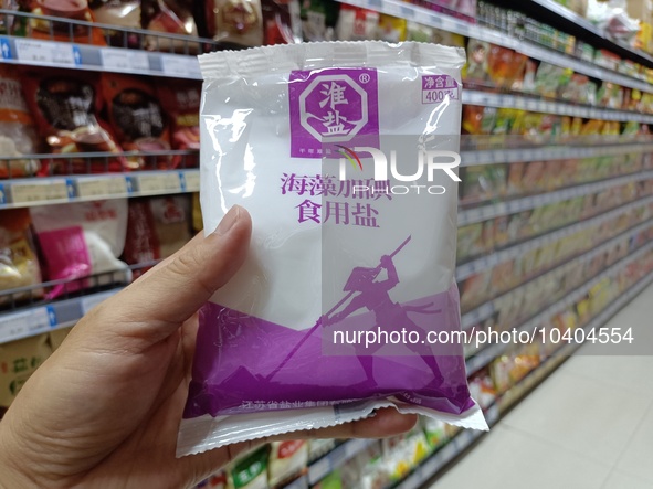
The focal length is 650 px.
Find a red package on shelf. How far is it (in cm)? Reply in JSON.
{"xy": [71, 120], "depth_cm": 116.7}
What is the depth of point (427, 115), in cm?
87.9
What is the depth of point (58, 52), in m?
1.042
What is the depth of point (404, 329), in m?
0.866
